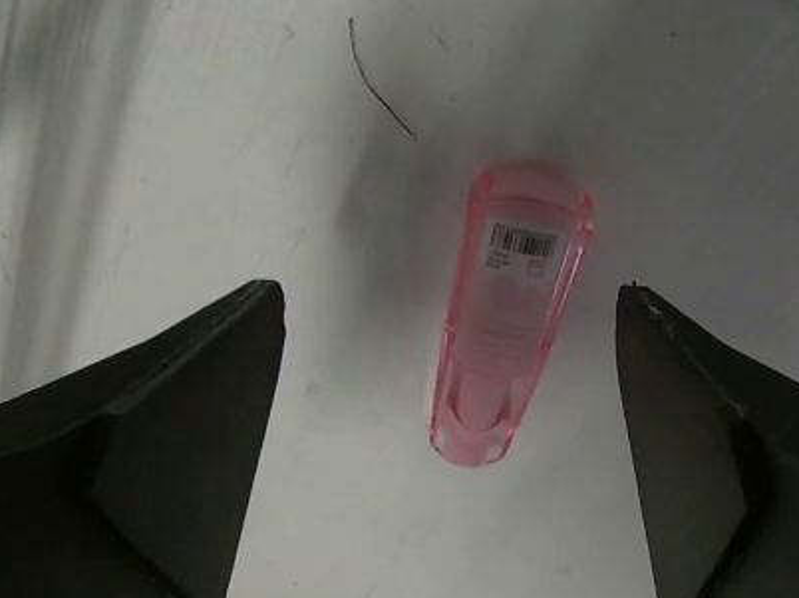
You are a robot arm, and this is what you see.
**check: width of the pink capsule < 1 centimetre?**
no

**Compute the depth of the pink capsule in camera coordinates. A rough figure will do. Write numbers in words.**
seventeen centimetres

